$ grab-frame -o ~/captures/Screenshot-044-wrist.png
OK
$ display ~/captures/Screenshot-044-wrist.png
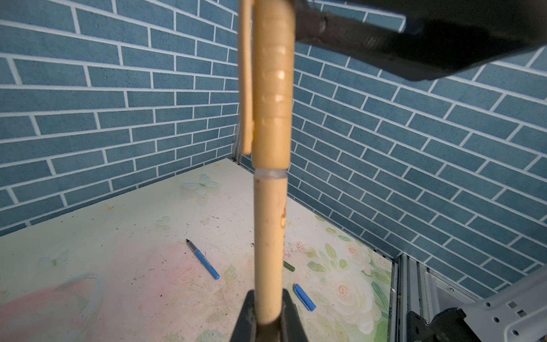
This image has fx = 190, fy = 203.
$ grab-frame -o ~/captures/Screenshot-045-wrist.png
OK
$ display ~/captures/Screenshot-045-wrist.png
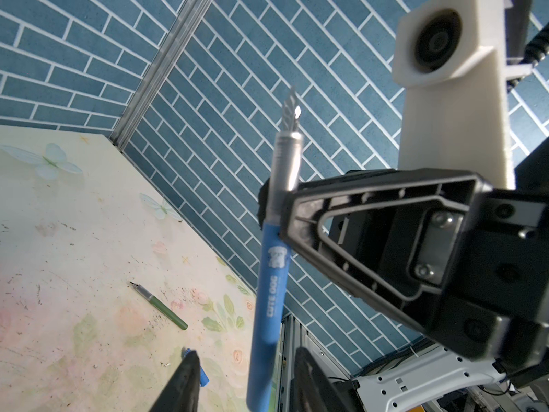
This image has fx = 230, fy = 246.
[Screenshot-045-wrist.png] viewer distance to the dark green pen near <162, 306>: 37 centimetres
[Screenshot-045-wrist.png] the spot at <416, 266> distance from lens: 10 centimetres
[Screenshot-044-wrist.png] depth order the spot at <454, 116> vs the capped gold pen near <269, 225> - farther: the spot at <454, 116>
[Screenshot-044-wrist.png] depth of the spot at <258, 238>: 7 centimetres
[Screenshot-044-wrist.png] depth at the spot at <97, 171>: 46 centimetres
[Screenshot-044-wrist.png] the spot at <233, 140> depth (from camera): 83 centimetres
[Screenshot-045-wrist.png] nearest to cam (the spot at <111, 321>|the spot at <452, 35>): the spot at <452, 35>
